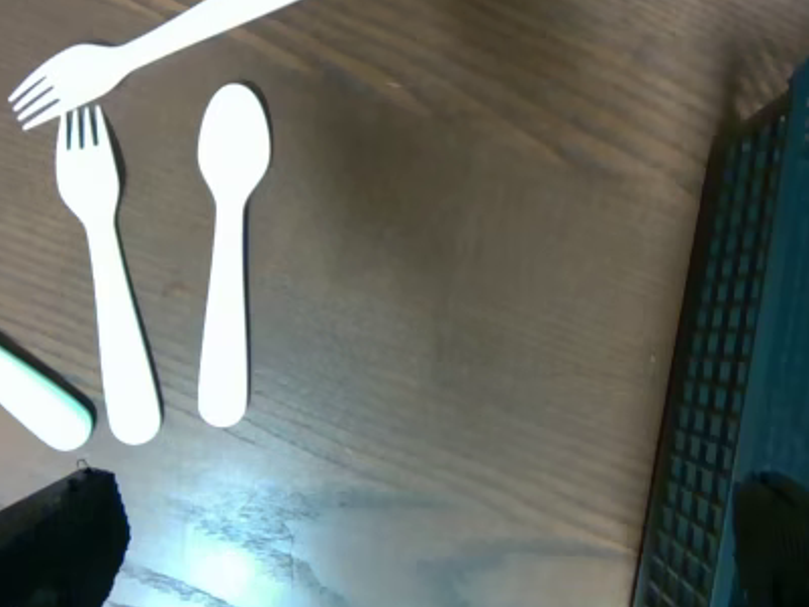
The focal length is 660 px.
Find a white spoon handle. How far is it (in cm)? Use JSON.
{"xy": [225, 355], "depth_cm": 31.5}
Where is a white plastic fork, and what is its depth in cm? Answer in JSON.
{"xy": [85, 154], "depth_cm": 30.9}
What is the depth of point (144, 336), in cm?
31.1
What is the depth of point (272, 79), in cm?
32.9
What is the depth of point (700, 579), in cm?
27.1
